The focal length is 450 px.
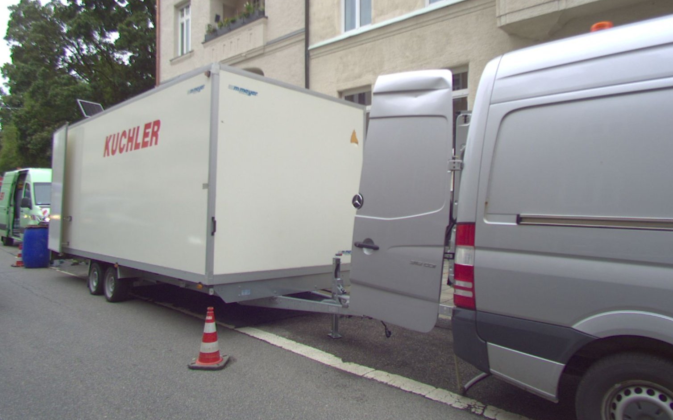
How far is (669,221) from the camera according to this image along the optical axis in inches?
93.9

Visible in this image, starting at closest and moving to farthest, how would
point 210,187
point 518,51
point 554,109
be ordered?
point 554,109, point 518,51, point 210,187

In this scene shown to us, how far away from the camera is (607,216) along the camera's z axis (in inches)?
99.8

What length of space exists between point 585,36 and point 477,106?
75 centimetres

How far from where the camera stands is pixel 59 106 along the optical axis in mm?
26094

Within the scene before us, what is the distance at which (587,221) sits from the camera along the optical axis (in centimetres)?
259

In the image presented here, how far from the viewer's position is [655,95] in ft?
8.09

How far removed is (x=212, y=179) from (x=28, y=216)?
11.4 meters

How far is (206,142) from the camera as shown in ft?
15.3

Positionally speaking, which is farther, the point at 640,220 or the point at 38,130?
the point at 38,130

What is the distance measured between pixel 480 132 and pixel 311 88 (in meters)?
2.94

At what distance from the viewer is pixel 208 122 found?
4618 millimetres

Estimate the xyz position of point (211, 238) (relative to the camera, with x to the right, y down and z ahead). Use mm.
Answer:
(-1283, 278, 4570)

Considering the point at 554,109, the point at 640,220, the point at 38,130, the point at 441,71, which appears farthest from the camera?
the point at 38,130

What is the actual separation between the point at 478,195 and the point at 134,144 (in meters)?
4.79

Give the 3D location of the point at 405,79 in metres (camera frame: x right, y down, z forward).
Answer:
(0.55, -1.02, 3.52)

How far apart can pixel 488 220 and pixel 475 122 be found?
703 mm

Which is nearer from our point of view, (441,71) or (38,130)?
(441,71)

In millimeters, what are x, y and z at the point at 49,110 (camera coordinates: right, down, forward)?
(-18788, -6360, 28532)

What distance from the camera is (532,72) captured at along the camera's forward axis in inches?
115

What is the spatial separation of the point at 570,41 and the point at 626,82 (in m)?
0.44

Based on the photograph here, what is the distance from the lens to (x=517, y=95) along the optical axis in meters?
2.93
